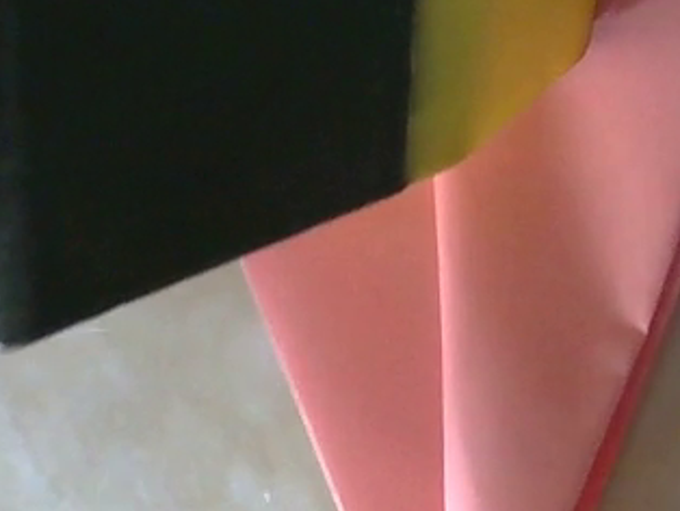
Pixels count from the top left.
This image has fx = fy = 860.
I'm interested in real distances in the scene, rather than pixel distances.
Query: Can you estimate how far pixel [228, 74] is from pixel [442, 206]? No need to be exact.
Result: I get 55 millimetres.
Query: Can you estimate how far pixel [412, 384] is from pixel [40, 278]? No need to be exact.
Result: I get 68 millimetres.
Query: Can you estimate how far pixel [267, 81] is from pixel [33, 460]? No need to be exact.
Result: I get 145 millimetres.
